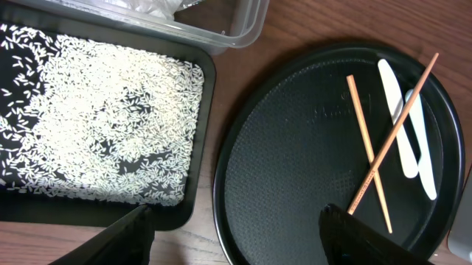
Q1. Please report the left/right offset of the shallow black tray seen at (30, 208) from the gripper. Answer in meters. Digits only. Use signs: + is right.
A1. -0.208

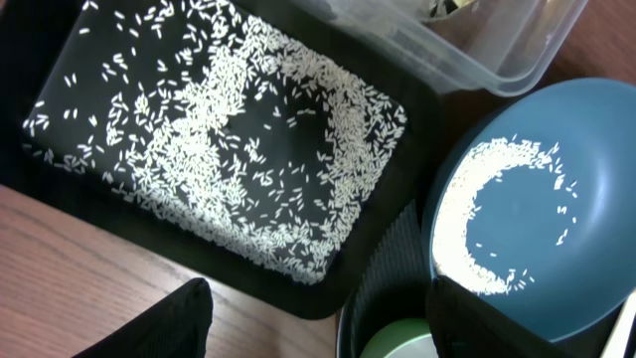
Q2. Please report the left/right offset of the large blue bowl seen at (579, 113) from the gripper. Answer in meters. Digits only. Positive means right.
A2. 0.193

